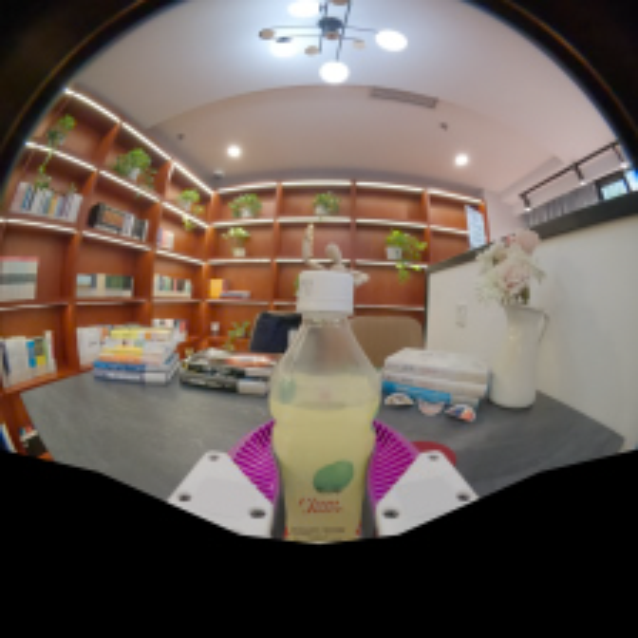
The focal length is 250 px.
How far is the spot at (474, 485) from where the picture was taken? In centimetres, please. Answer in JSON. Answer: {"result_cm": 19.0}
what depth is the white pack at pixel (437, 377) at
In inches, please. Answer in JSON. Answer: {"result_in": 18.1}
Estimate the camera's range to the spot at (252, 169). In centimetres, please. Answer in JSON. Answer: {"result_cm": 232.3}
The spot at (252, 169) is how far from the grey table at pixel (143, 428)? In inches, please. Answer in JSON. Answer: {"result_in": 109.1}
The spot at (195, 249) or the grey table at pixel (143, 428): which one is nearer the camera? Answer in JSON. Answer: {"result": "grey table at pixel (143, 428)"}
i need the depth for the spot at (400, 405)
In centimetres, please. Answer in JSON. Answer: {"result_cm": 45.7}
